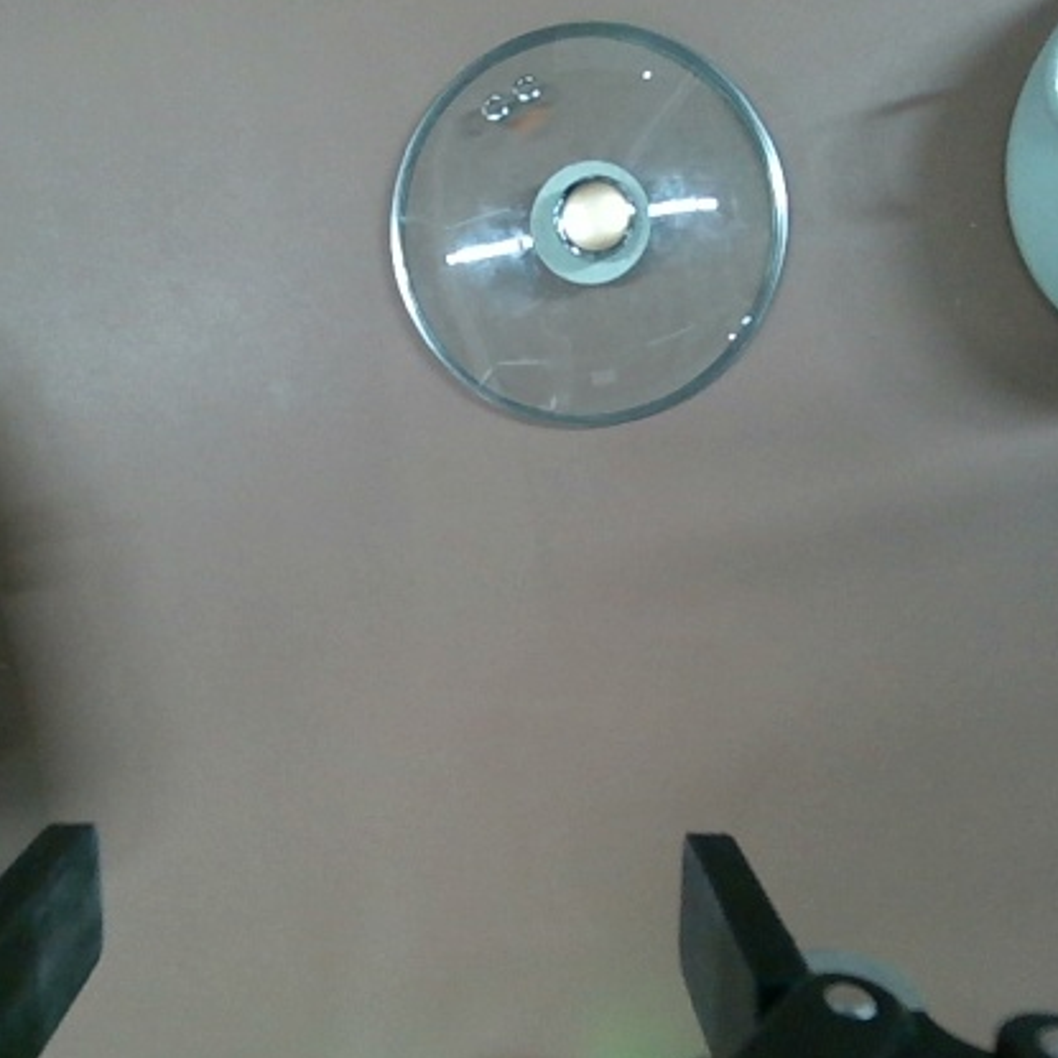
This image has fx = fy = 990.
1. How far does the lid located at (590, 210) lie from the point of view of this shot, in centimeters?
55.2 centimeters from the camera.
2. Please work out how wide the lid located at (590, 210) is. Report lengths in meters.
Probably around 0.241 meters.
